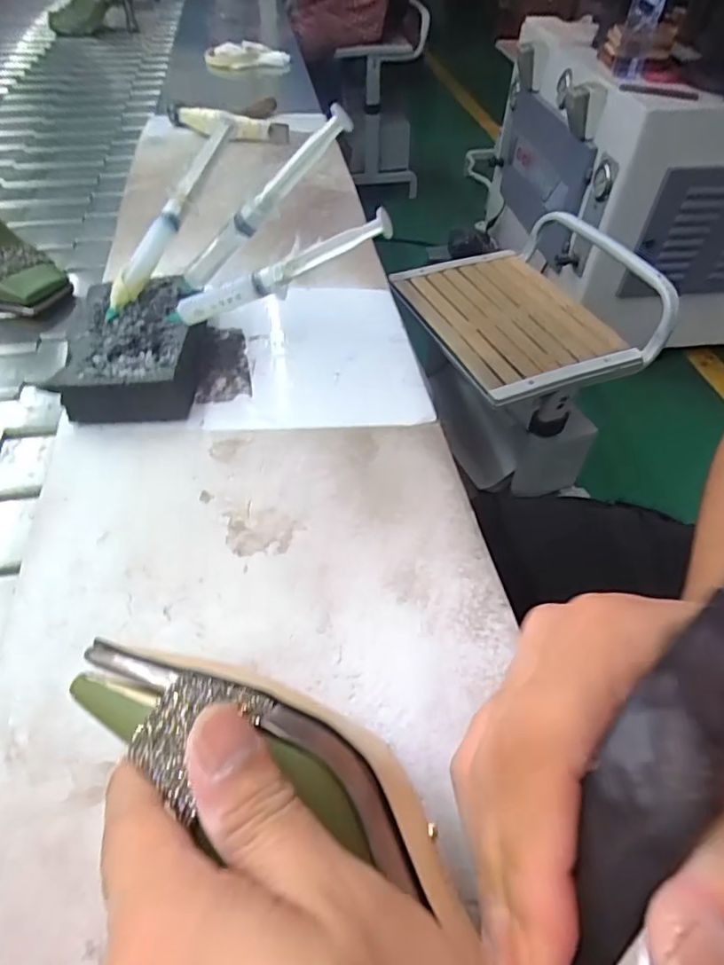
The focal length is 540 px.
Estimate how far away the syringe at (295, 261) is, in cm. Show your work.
Opposite edges: (176, 321), (391, 222)
Real size ≈ 14.7 cm
Size in the image = √((391 - 176)² + (321 - 222)²) = 237 px
Distance from the camera = focal length · real size / size in the image = 540 · 14.7 / 237 = 33.5 cm
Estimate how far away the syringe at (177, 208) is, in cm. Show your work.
Opposite edges: (233, 125), (106, 320)
Real size ≈ 16.6 cm
Size in the image = √((233 - 106)² + (320 - 125)²) = 233 px
Distance from the camera = focal length · real size / size in the image = 540 · 16.6 / 233 = 38.5 cm
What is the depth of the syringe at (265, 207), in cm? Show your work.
Opposite edges: (346, 113), (185, 290)
Real size ≈ 15.6 cm
Size in the image = √((346 - 185)² + (290 - 113)²) = 239 px
Distance from the camera = focal length · real size / size in the image = 540 · 15.6 / 239 = 35.2 cm
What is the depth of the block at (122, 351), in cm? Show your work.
Opposite edges: (40, 386), (197, 385)
Real size ≈ 11.1 cm
Size in the image = √((197 - 40)² + (386 - 385)²) = 157 px
Distance from the camera = focal length · real size / size in the image = 540 · 11.1 / 157 = 38.2 cm
